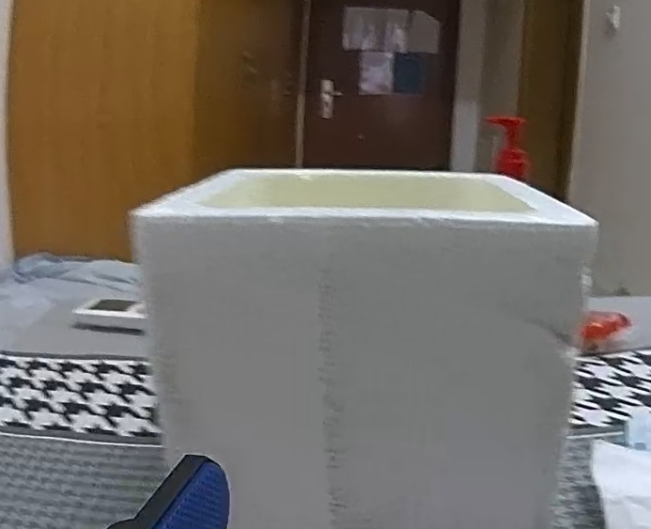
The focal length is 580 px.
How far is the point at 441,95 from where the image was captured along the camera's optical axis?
380.6 centimetres

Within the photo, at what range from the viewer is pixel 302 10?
141.37 inches

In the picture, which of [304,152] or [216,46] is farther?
[304,152]

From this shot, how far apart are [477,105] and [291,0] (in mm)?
1536

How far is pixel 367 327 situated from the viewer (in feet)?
0.702

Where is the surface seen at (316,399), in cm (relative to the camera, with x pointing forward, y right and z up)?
(22.3, -0.5, -5.3)

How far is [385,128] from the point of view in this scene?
389.1cm

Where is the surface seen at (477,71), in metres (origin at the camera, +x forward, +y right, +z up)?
(3.746, 1.002, 1.343)

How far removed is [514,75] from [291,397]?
9.986 ft

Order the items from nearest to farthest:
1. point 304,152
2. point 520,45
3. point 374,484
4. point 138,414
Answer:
1. point 374,484
2. point 138,414
3. point 520,45
4. point 304,152

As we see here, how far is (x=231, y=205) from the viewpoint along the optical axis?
30.2cm

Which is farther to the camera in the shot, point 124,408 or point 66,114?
point 66,114

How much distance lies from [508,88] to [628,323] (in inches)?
110.12

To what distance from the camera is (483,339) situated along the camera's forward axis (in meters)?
0.213

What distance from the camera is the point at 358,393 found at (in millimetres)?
221

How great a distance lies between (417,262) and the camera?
207 millimetres

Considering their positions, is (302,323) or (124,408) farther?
(124,408)

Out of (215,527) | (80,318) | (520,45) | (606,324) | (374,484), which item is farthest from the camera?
(520,45)

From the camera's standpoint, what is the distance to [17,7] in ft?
4.489

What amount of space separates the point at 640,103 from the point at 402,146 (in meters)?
2.449

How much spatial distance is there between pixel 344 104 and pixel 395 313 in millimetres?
3814

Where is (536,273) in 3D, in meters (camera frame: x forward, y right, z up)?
(0.205, 0.078, -0.003)

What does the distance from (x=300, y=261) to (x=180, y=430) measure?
9.1cm
